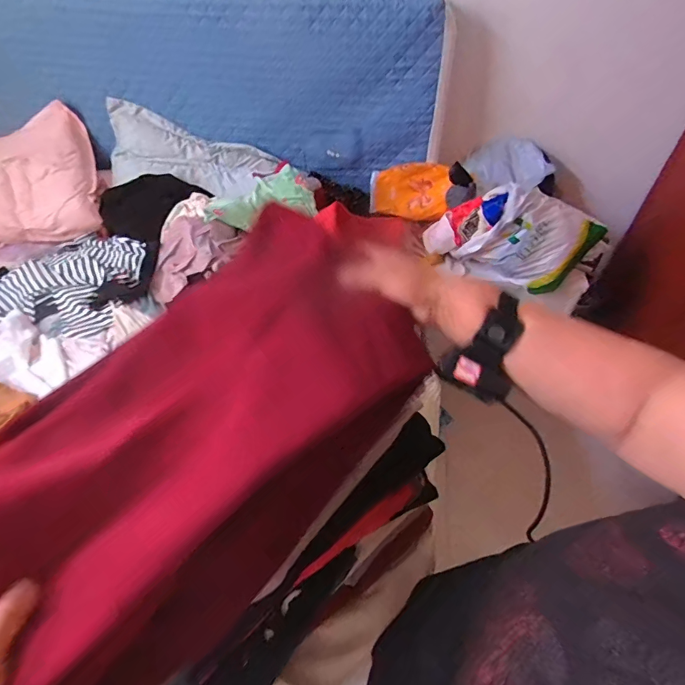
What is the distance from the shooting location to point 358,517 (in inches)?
27.87

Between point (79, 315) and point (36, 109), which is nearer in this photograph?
point (79, 315)

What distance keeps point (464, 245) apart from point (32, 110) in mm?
1582

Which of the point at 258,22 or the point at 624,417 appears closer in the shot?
the point at 624,417

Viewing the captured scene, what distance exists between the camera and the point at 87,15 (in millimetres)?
1342

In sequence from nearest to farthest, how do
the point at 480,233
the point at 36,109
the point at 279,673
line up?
the point at 279,673 < the point at 480,233 < the point at 36,109

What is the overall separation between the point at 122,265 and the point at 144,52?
30.18 inches

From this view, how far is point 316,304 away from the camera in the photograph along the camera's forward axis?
0.448m

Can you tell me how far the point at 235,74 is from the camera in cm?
142.7

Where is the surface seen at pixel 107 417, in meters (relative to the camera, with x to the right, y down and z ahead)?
(-0.224, 0.071, 0.410)

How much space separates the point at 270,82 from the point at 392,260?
1260mm

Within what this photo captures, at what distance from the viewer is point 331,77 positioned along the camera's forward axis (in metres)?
1.317

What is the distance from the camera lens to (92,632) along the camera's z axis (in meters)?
0.349

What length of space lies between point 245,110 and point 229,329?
133.2 centimetres

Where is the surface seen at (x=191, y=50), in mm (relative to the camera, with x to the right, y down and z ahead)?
(-495, -957, 1412)

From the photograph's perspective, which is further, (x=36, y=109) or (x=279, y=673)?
(x=36, y=109)

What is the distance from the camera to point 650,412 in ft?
1.203

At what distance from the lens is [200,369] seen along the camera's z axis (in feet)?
1.451

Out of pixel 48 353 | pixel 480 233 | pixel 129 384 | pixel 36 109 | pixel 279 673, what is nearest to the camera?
pixel 129 384

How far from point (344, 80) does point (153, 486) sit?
1.307m

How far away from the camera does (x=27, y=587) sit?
13.16 inches

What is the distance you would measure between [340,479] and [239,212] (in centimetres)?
82.6

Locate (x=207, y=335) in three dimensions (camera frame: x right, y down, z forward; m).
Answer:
(-0.139, -0.007, 0.441)
